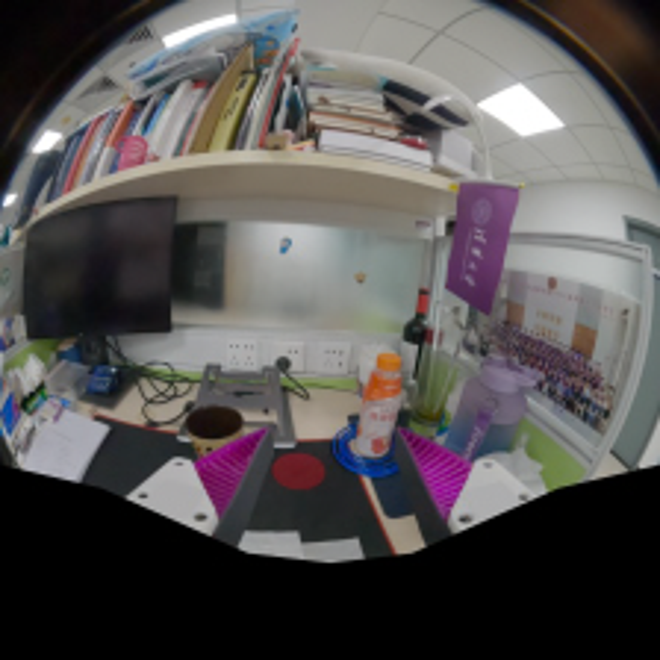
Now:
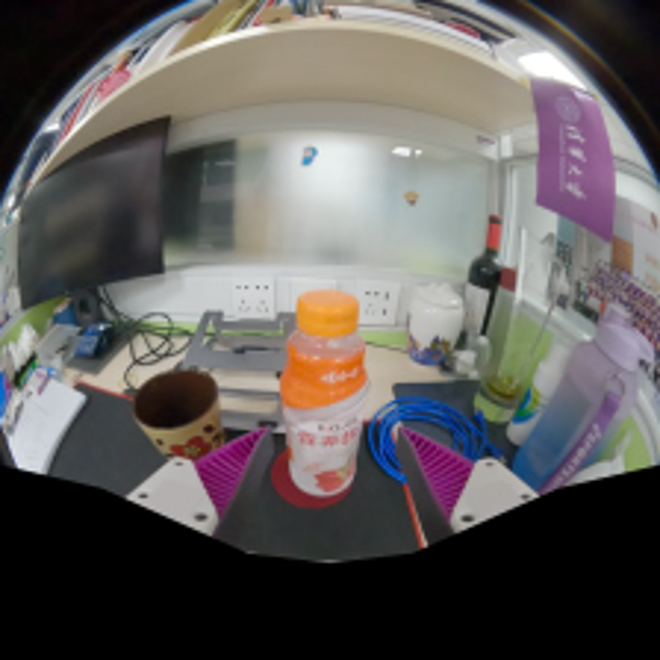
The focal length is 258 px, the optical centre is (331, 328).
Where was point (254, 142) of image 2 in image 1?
[241, 227]
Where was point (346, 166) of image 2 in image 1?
[312, 254]
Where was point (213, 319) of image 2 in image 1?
[213, 370]
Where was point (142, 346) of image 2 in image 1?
[150, 388]
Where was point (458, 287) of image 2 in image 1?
[394, 344]
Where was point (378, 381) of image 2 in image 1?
[336, 413]
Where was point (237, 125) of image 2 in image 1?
[230, 212]
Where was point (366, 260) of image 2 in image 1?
[326, 325]
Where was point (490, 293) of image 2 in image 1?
[418, 347]
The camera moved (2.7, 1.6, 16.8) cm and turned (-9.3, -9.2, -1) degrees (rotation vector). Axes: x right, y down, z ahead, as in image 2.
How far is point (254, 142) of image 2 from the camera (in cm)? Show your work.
Same point in image 1: (241, 227)
Lens distortion: too large to triangulate
Depth ≈ 35.8 cm
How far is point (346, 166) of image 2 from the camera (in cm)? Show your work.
Same point in image 1: (312, 254)
Lens distortion: too large to triangulate
Depth ≈ 38.7 cm
